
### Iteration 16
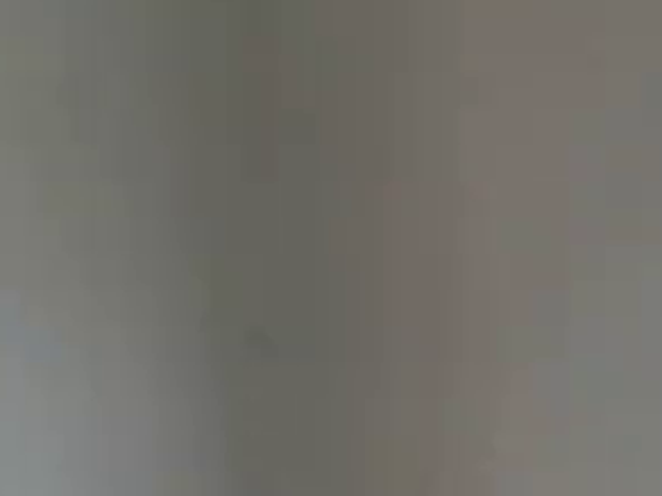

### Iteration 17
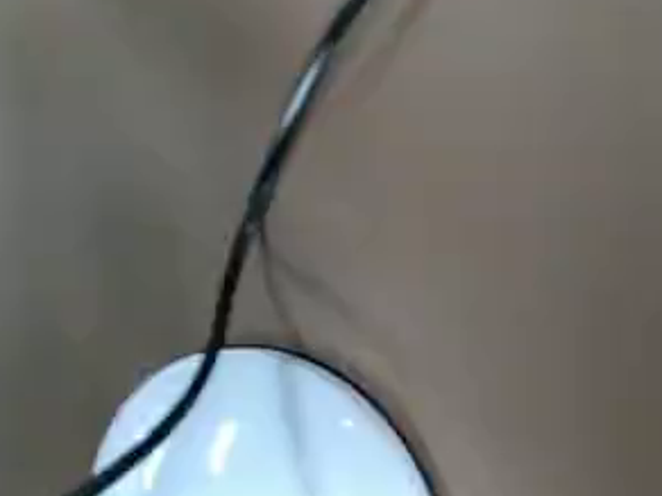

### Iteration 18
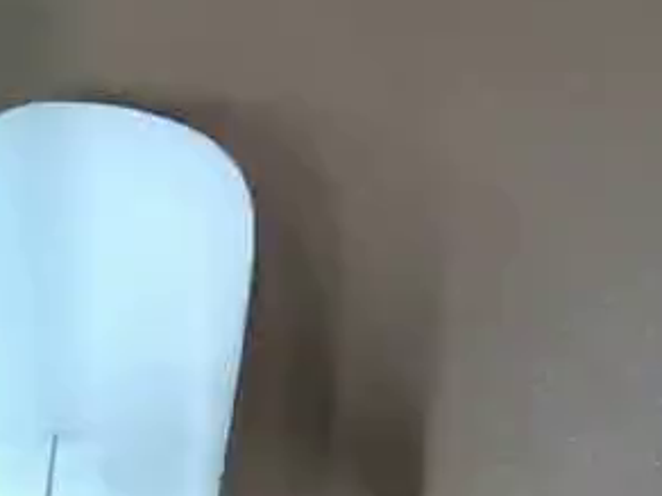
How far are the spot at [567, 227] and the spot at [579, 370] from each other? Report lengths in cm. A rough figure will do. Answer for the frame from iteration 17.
4 cm.
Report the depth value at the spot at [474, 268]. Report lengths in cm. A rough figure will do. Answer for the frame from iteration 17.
25 cm.
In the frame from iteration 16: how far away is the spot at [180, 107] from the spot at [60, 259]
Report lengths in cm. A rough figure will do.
9 cm.
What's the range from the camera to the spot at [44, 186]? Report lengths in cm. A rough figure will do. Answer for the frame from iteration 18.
15 cm.
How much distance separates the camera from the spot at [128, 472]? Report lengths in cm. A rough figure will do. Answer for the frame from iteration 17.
29 cm.
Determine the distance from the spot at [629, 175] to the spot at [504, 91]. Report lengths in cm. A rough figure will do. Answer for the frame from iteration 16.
6 cm.
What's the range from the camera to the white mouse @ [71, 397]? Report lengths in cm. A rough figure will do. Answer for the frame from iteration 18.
15 cm.
